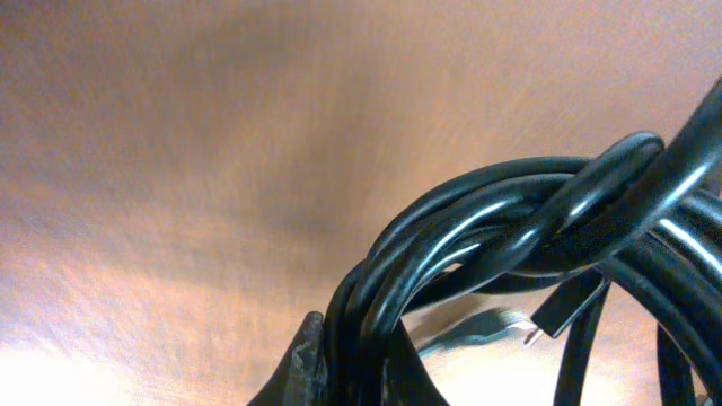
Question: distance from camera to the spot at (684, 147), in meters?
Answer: It's about 0.069 meters away.

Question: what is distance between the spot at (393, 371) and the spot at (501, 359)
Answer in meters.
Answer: They're about 0.169 meters apart.

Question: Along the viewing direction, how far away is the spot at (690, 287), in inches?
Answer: 3.0 inches, roughly.

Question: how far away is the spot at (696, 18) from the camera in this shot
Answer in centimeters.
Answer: Depth: 26.6 centimeters.

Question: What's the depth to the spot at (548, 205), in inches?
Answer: I'd say 3.2 inches.

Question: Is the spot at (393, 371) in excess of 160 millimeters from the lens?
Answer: Nope

